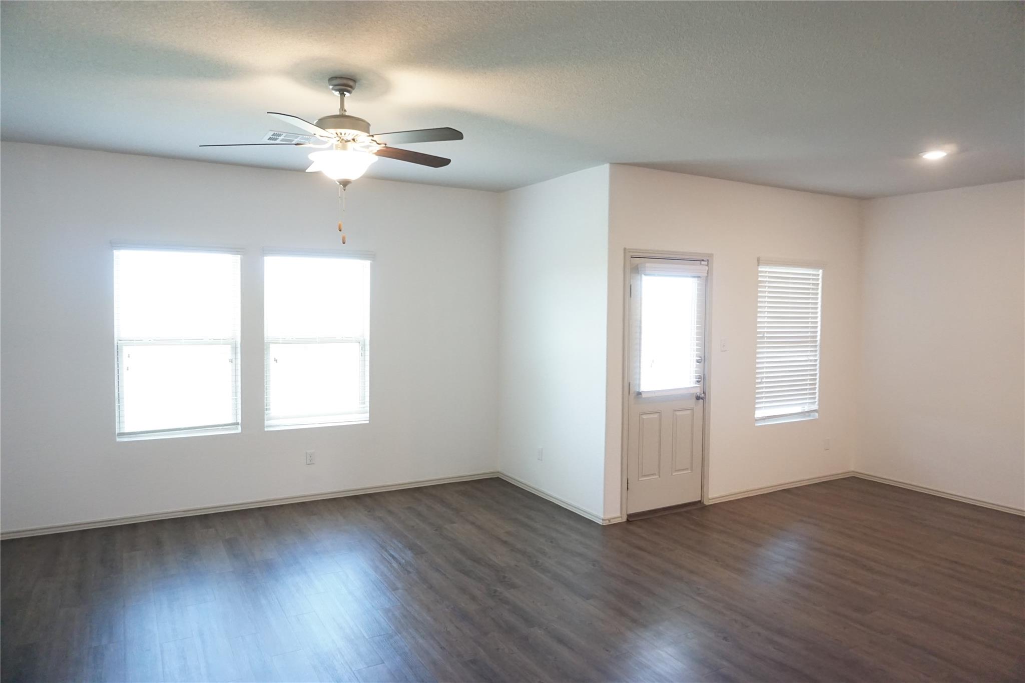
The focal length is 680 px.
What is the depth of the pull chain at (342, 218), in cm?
328.7
